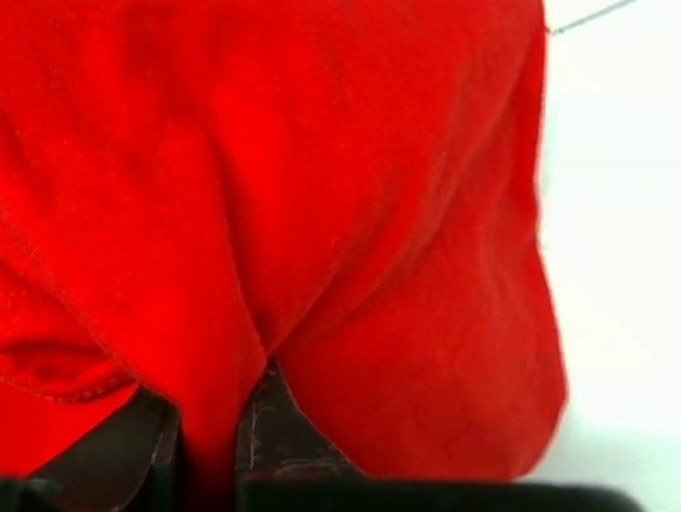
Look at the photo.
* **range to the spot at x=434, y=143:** 182 mm
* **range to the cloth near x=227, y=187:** 145 mm
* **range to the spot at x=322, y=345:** 158 mm
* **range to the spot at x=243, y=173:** 146 mm
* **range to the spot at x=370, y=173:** 162 mm
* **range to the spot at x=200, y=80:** 150 mm
